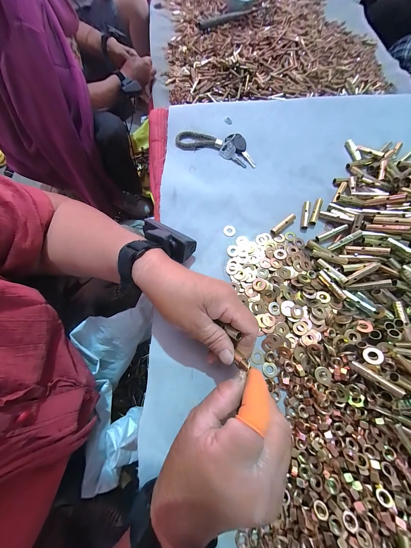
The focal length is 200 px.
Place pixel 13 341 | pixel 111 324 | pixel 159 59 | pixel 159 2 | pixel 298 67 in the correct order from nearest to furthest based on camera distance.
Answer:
pixel 13 341, pixel 111 324, pixel 298 67, pixel 159 59, pixel 159 2

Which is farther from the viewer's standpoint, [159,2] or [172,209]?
[159,2]

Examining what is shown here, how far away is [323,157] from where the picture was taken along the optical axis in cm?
33.7

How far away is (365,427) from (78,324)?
40.2 centimetres

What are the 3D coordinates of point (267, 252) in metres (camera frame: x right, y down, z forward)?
(0.087, -0.029, 0.277)

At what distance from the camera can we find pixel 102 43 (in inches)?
29.37

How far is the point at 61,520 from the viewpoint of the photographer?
257 mm

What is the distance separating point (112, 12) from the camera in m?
0.812

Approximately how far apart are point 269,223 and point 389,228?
147 mm

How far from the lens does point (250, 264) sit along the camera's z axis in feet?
0.888

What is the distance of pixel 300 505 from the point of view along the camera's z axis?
0.605 feet

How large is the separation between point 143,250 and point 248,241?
0.494ft

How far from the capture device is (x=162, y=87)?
726 mm

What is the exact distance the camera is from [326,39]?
2.475ft

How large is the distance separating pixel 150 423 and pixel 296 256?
270 mm

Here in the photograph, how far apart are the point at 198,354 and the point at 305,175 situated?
12.69 inches

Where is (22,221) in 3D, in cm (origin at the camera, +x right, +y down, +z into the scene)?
(-20.4, -5.8, 22.1)

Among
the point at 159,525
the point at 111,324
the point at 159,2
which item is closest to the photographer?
the point at 159,525

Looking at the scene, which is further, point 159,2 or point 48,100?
point 159,2

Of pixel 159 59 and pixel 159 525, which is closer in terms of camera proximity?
pixel 159 525

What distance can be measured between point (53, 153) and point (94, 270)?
0.758 metres

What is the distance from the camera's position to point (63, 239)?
0.246 metres

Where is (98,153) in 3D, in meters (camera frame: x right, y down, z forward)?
(-0.368, -0.415, 0.681)
